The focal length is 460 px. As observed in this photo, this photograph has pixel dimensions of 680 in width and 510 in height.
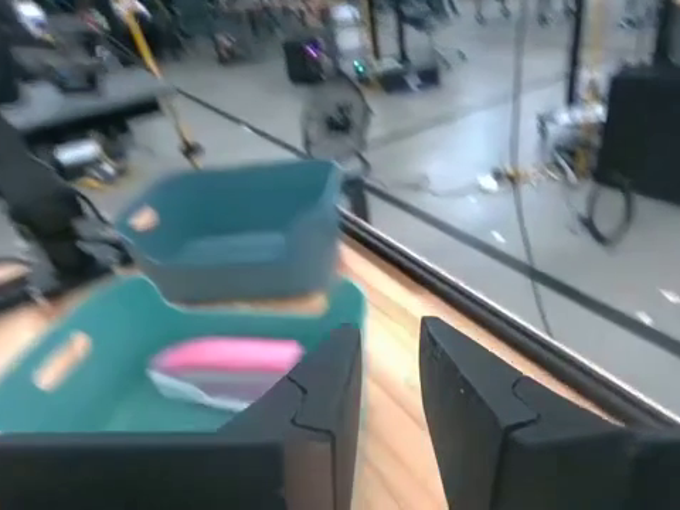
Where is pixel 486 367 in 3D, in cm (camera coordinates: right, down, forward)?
(2.5, 1.9, 7.7)

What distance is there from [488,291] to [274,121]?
9.333ft

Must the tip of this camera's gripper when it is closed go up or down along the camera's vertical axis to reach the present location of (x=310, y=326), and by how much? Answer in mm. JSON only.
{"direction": "down", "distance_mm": 48}

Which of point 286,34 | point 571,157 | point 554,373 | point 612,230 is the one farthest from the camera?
point 286,34

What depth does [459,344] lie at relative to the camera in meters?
0.09

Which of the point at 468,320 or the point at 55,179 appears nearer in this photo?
the point at 468,320

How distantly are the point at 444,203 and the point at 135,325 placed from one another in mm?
2156

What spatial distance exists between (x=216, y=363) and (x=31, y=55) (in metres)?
0.28

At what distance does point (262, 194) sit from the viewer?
676mm

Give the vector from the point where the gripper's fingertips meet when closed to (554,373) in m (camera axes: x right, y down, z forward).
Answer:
(0.187, 0.090, 0.310)

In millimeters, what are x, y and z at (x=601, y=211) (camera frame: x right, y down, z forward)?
(1252, -207, 2160)

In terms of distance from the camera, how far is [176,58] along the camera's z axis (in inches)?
233.03

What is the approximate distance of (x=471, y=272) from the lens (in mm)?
1926

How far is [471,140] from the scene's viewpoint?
3.09 m

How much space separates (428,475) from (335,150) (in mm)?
2678

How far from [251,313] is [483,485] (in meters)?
0.39

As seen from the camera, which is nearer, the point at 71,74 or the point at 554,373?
the point at 71,74

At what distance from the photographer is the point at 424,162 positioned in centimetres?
292.6

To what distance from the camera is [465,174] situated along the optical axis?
268.1cm

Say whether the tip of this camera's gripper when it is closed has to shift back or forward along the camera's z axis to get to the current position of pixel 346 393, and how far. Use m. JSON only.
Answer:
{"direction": "back", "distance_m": 0.040}

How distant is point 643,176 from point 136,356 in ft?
7.93

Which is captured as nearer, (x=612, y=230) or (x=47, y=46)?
(x=47, y=46)

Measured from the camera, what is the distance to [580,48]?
2.74m

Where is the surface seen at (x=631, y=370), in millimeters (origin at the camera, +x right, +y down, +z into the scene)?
(914, 362, 1408)

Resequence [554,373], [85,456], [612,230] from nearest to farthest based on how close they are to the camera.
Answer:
[85,456] → [554,373] → [612,230]

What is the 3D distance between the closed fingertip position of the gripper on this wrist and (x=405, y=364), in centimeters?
36.8

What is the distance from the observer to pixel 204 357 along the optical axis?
0.41 meters
